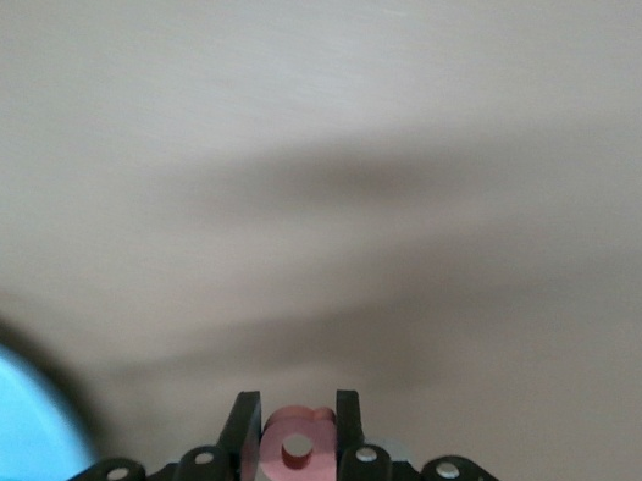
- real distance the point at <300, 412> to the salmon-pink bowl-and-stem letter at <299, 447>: 1.9 cm.
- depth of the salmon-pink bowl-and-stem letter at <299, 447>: 16.2 cm.
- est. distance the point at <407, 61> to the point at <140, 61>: 11.9 cm.
